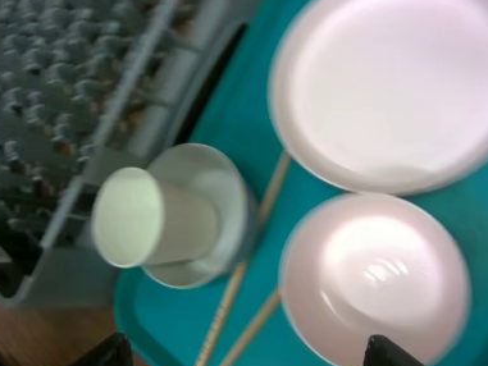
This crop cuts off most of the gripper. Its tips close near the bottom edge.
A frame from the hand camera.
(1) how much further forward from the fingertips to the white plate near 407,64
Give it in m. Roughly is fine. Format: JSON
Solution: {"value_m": 0.27}
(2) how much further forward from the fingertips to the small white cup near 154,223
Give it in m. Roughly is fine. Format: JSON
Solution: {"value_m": 0.20}
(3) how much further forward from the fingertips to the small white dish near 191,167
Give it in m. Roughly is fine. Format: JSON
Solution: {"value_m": 0.27}
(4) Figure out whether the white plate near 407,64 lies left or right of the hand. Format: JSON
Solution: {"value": "right"}
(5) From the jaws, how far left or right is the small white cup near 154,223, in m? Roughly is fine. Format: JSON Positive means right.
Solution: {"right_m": -0.07}
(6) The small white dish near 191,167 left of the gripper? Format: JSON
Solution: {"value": true}
